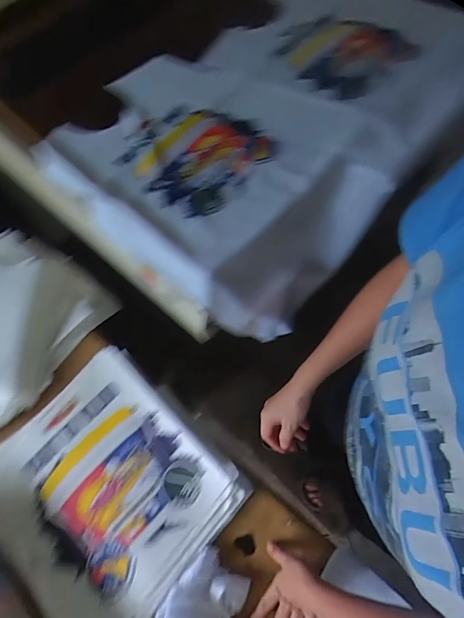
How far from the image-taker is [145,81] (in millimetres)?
888

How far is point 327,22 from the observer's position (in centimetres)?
94.7

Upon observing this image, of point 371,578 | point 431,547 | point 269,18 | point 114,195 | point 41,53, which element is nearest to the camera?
point 431,547

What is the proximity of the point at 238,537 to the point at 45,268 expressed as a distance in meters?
0.694

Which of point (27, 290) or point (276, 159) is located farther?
point (27, 290)

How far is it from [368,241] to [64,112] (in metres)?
1.163

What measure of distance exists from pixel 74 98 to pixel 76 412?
1067 mm

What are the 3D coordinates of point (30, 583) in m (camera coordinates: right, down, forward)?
(-0.333, 0.455, 0.621)

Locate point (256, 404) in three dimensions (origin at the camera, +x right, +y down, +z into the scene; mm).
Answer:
(76, 292, 1147)

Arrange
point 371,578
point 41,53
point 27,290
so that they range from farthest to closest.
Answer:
point 41,53
point 27,290
point 371,578

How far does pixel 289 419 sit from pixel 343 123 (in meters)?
0.600

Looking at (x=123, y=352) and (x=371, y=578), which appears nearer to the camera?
(x=371, y=578)

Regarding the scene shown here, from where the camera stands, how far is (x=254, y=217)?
2.262 feet

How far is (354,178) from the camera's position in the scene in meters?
0.715

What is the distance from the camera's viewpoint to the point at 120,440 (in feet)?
2.326

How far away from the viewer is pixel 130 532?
63.7cm

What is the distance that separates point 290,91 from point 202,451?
78.3cm

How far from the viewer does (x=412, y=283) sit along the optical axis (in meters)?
0.318

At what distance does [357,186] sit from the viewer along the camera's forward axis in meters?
0.714

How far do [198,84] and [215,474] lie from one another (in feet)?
2.907

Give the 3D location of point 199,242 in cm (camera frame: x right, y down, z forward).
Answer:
(-5.7, -11.8, 66.3)

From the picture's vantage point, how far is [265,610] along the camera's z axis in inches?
22.33
